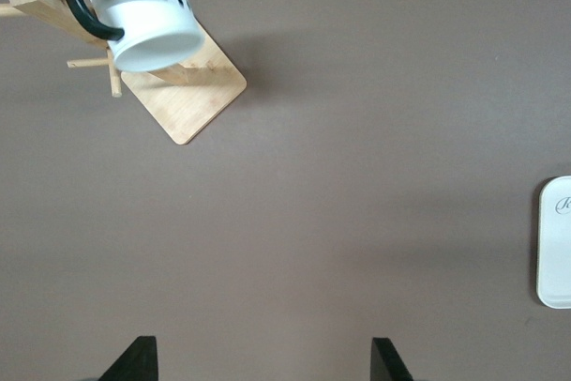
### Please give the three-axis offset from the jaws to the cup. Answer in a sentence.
112 millimetres to the left, 217 millimetres up and 176 millimetres forward to get there.

